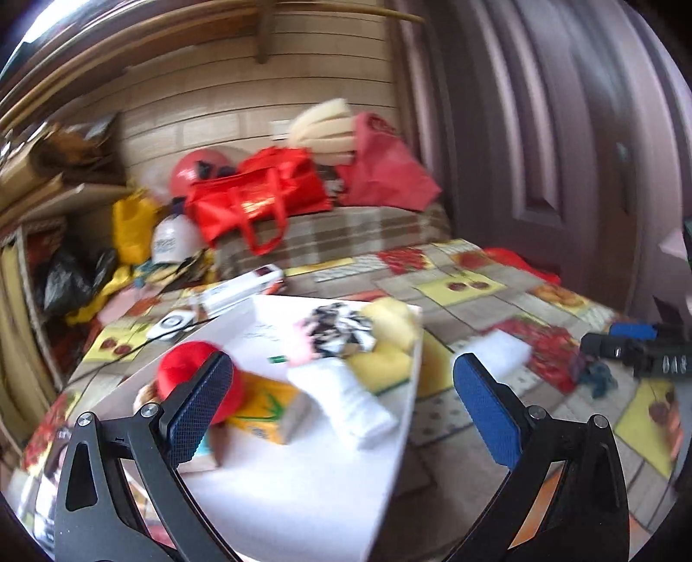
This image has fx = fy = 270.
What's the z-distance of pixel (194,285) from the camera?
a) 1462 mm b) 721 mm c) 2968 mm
b
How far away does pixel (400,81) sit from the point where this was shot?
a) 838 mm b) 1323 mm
a
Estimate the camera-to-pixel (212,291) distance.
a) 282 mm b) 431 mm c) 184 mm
b
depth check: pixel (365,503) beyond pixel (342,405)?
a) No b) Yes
a
